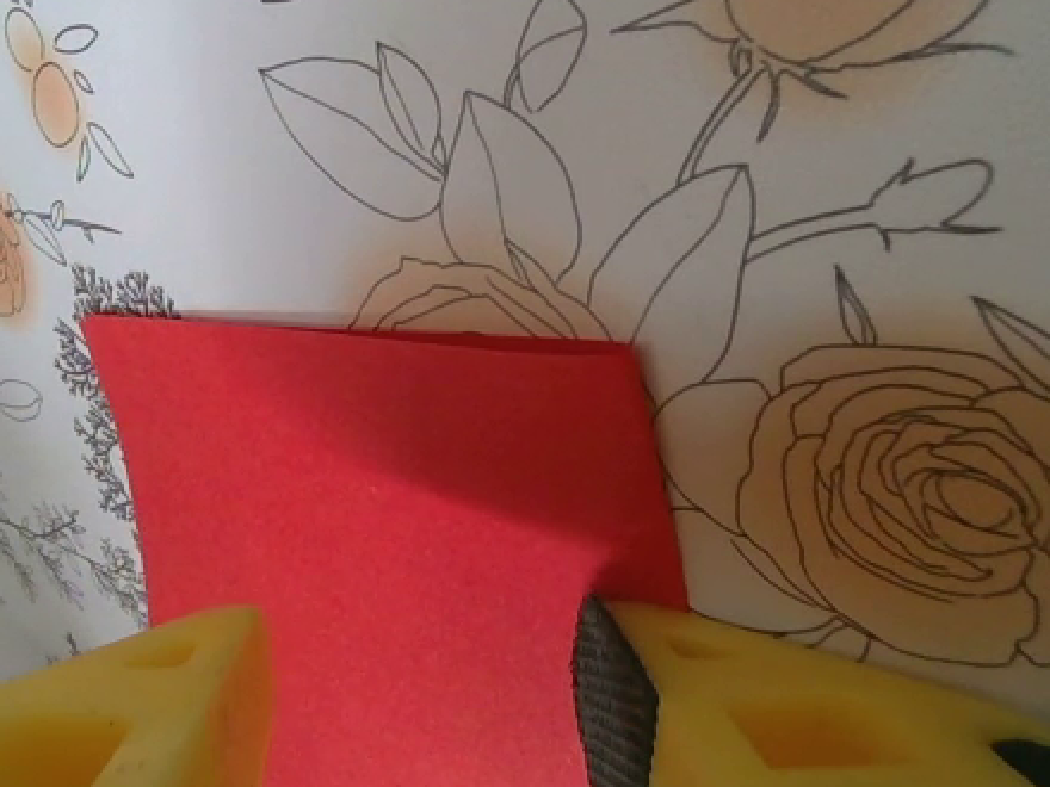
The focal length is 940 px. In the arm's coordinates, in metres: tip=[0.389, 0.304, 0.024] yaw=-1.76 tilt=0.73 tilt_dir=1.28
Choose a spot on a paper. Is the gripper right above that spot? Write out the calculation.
Paper: at (394, 480)
Where the gripper would land: (494, 592)
Error right in the image: about -0.013 m
Error up in the image: about 0.009 m
Image right, in the arm's axes = (cos(yaw), sin(yaw)) = (cos(-1.76), sin(-1.76)) = (-0.188, -0.982)
Image up, in the arm's axes = (-sin(yaw), cos(yaw)) = (0.982, -0.188)
Move = error right * image right + error up * image up = -0.013 * (-0.188, -0.982) + 0.009 * (0.982, -0.188) = (0.011, 0.011) m
Goal = tip + move = (0.389, 0.304) + (0.011, 0.011) = (0.400, 0.315) m
Length of the move = sqrt(0.011^2 + 0.011^2) = 0.016 m
Lined up (within 0.02 m)? 0.016 < 0.02, so yes
